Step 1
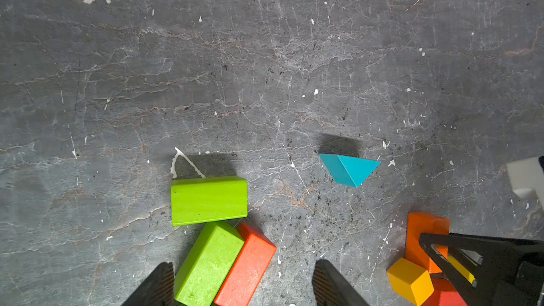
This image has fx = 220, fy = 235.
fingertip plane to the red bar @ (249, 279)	0.056 m.
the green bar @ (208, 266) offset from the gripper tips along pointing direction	0.053 m.
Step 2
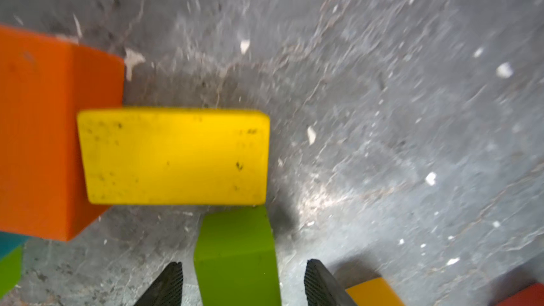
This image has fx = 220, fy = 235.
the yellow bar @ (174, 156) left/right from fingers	Left 0.021 m.
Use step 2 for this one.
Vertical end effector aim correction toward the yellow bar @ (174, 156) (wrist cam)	Up.
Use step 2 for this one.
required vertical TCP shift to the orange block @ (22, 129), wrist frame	Up 0.067 m.
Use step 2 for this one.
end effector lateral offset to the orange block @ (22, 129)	Left 0.064 m.
